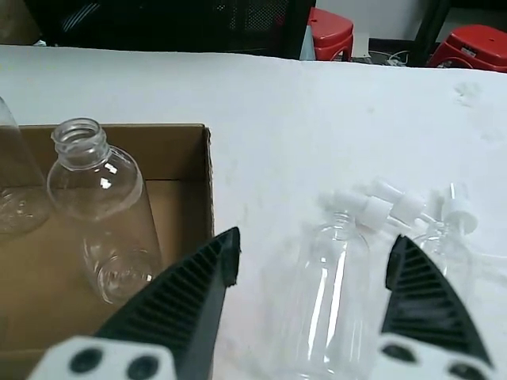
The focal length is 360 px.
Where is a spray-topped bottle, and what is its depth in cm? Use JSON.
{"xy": [321, 344], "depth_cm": 22.3}
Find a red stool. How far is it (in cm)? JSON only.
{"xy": [331, 29], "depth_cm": 148.6}
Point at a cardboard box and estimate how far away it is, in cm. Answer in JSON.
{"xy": [50, 304], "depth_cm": 21.9}
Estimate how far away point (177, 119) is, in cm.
37.5
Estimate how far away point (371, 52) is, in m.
2.344
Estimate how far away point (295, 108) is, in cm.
41.5
